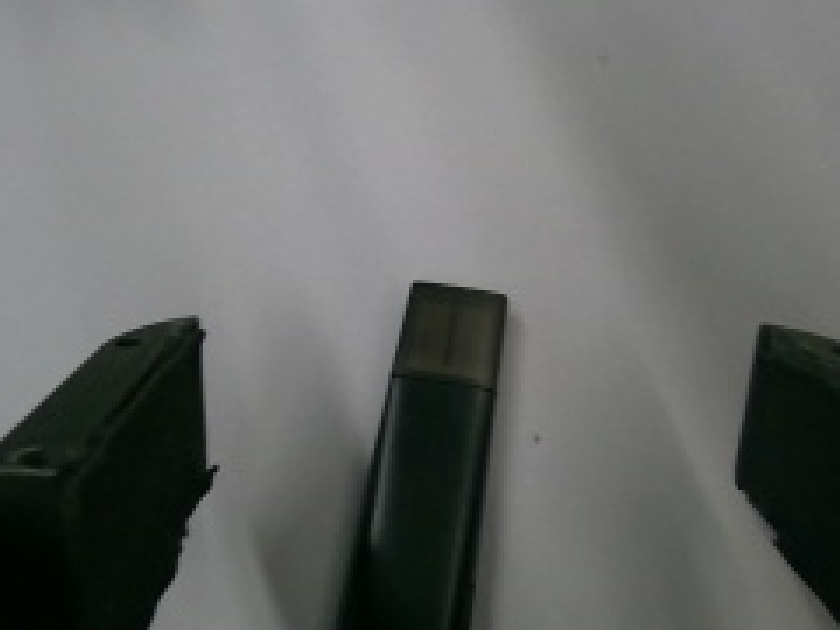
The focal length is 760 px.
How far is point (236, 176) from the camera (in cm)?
13.9
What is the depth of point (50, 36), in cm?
15.4
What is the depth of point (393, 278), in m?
0.129
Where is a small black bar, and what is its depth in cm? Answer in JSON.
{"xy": [411, 579], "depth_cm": 10.4}
